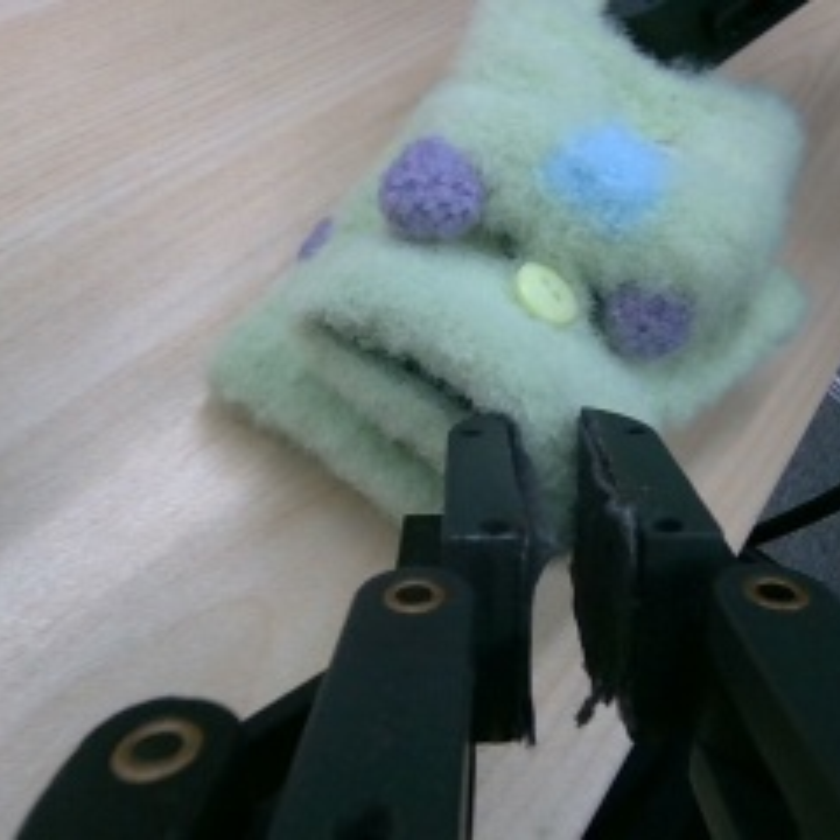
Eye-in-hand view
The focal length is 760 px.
The face mitten is at a depth of 102 millimetres.
A grasp on the small purple bobble at (432, 190) requires a jaw opening of about 14 millimetres.
The small purple bobble at (432, 190) is at a depth of 98 millimetres.
Measured in 3D, the distance from the small purple bobble at (432, 190) to the face mitten at (533, 278) is 18 millimetres.
